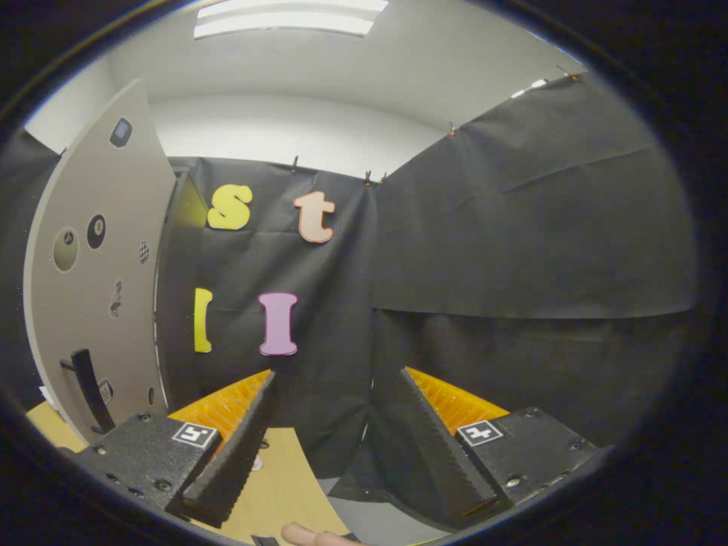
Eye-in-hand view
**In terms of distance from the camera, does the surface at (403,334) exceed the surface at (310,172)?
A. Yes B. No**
B

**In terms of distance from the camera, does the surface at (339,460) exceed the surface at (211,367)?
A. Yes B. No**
A

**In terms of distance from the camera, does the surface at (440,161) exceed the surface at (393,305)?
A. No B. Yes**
A

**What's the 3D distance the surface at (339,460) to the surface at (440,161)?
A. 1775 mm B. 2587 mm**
A

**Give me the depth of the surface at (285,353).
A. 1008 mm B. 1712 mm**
A

